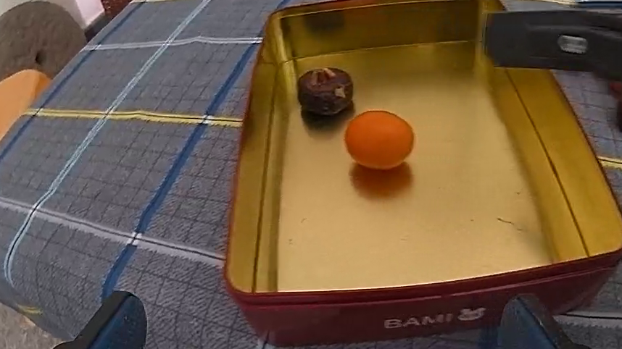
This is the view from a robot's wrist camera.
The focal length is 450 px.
| nearer of the orange fruit near [378, 140] and the dark brown round fruit near [325, 91] | The orange fruit. |
| width of the dark brown round fruit near [325, 91] | 3.7cm. |
| the grey plaid cloth near [108, 189]–the orange fruit near [378, 140] distance | 19.1cm. |
| the orange fruit near [378, 140]_width | 4.0cm. |
